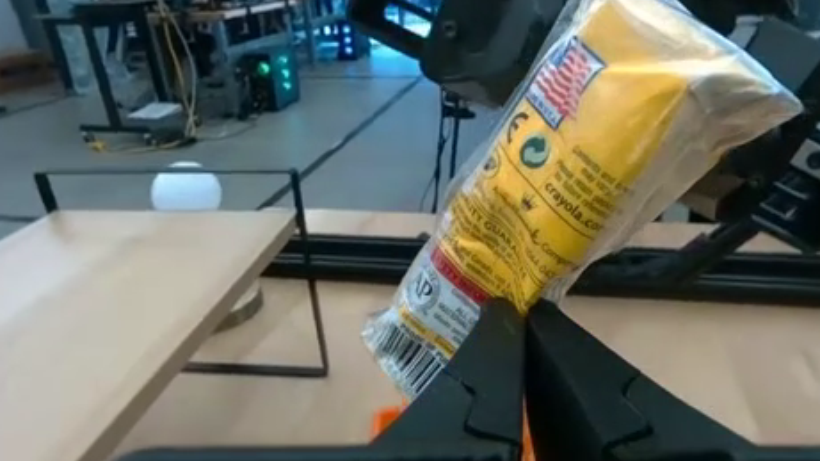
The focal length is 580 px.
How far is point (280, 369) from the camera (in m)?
0.484
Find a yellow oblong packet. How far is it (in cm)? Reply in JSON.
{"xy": [643, 97], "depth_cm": 8.5}
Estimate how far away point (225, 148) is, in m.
3.702
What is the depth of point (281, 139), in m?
3.827
